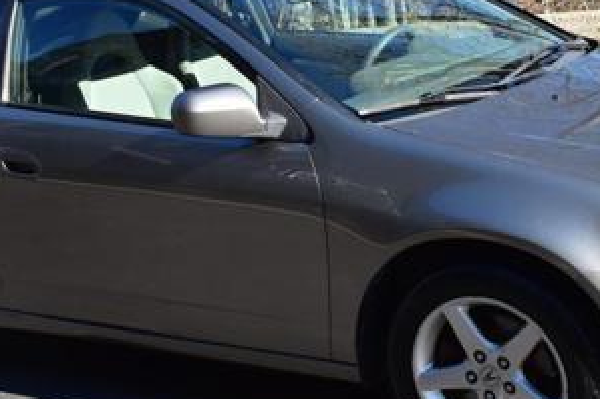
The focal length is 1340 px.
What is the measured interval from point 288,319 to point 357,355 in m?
0.25

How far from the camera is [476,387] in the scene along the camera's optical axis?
386 centimetres

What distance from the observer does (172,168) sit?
431 centimetres

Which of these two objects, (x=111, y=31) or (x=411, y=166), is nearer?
(x=411, y=166)

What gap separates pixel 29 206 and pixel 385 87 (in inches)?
52.7

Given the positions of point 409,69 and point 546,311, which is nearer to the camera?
point 546,311

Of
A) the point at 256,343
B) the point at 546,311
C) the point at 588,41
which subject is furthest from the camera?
the point at 588,41

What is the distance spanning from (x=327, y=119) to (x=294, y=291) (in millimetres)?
538

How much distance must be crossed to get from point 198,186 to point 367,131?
60cm

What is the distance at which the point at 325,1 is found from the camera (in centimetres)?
477

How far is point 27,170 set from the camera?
15.3 ft

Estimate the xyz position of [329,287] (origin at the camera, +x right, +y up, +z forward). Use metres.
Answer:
(0.09, -0.26, 4.05)

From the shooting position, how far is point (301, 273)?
13.5 feet

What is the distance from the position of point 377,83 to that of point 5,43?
1472 mm

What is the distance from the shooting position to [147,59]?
4.61m

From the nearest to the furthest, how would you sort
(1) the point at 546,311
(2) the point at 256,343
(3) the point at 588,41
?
(1) the point at 546,311
(2) the point at 256,343
(3) the point at 588,41

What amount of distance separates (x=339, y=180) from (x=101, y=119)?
3.28ft

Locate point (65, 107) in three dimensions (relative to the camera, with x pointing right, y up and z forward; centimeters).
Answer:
(-81, 32, 468)

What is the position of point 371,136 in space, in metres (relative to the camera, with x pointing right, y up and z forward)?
(0.21, 0.19, 3.98)

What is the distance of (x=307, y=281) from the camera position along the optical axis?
4100mm

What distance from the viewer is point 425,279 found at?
3.86m

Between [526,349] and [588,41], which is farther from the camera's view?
[588,41]

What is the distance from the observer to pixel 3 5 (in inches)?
195
